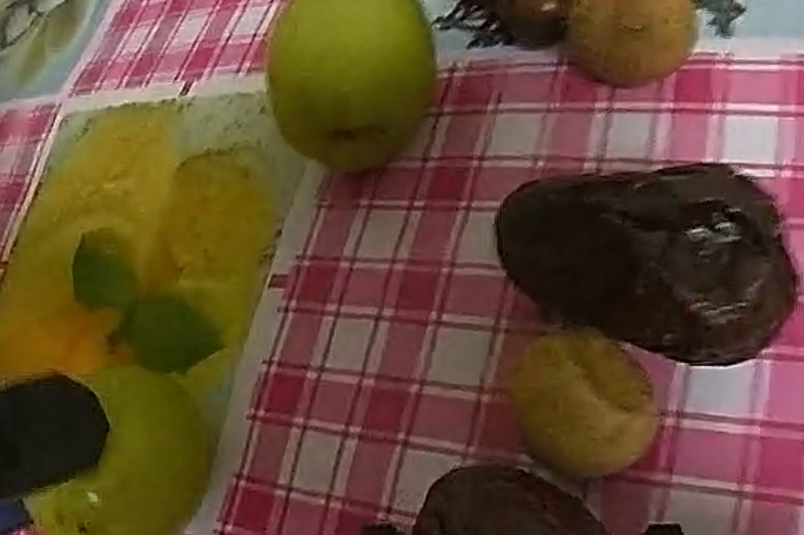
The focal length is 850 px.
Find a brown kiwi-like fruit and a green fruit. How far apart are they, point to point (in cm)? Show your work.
Brown kiwi-like fruit: pixel (635, 24), depth ≈ 15.8 cm
Green fruit: pixel (351, 80), depth ≈ 16.6 cm
Offset across the image ≈ 5.8 cm
Depth offset = 16.6 - 15.8 = 0.8 cm
Distance = sqrt(offset across the image^2 + depth offset^2) = sqrt(5.8^2 + 0.8^2) = 5.9 cm
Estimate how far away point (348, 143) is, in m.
0.174
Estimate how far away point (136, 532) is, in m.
0.146
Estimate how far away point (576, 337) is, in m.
0.139
